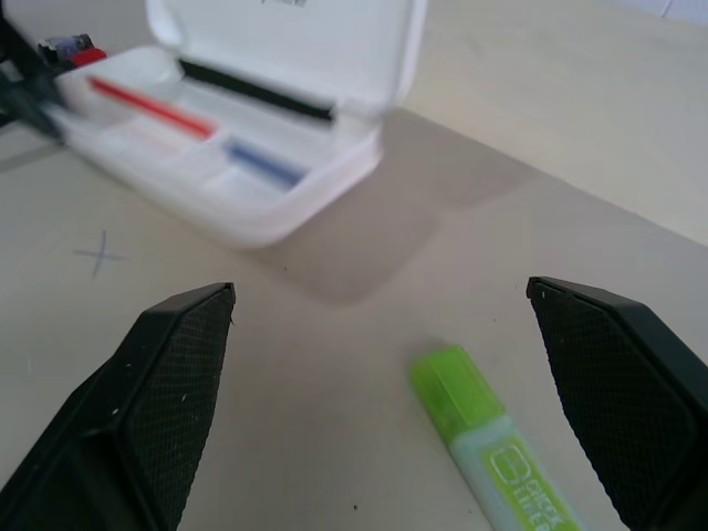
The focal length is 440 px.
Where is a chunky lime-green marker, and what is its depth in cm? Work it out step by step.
Position in the image: (498, 464)
Edge pixels: (462, 471), (519, 433)
Size in pixels = √((519 - 462)² + (471 - 433)²) = 69 px
Physical size ≈ 2.5 cm
Distance = focal length × physical size / size in pixels = 440 × 2.5 / 69 = 15.9 cm
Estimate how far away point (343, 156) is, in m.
0.229
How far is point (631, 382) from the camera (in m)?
0.067
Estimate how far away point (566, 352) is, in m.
0.086
